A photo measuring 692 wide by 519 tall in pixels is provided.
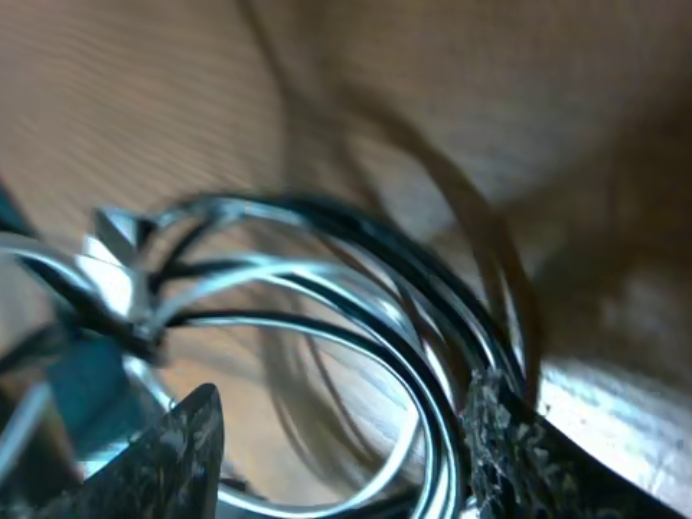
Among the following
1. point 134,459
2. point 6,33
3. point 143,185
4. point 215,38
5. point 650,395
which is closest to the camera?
point 134,459

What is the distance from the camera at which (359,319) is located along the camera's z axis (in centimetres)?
12.5

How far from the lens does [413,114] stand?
109 mm

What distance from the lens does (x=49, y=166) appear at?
226 millimetres

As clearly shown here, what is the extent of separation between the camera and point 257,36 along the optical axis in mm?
130

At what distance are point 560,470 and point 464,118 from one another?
0.233 feet

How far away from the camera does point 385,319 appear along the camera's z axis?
12.2 centimetres

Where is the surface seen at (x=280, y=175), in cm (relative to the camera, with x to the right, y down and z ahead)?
(-1.9, -2.5, 13.7)

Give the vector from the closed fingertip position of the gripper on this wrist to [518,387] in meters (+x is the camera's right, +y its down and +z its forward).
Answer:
(0.042, -0.006, 0.011)

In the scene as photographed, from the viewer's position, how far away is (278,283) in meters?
0.139

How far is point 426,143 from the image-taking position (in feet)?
0.357

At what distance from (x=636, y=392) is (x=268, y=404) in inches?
4.50

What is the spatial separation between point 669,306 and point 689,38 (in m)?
0.047

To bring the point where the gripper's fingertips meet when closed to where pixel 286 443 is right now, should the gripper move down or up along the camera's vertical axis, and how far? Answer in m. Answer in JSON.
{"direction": "down", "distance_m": 0.031}

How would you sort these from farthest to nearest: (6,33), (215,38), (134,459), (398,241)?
(6,33) → (215,38) → (398,241) → (134,459)

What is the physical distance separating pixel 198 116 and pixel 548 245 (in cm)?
11.5

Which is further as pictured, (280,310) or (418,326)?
(280,310)

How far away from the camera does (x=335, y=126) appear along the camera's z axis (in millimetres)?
122

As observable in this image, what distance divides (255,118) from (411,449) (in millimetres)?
105

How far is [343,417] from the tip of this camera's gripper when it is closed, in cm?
5.3

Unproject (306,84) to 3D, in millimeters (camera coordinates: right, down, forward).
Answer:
(-11, -47, 125)

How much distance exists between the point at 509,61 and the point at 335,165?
0.049 metres

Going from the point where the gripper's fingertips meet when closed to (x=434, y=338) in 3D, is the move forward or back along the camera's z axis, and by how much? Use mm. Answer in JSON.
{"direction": "forward", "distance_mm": 21}

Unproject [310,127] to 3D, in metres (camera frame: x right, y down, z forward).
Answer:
(-0.010, -0.036, 0.127)

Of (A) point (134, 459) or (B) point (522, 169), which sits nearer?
(A) point (134, 459)

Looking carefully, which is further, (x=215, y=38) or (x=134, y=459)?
(x=215, y=38)

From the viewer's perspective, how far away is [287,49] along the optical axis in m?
0.125
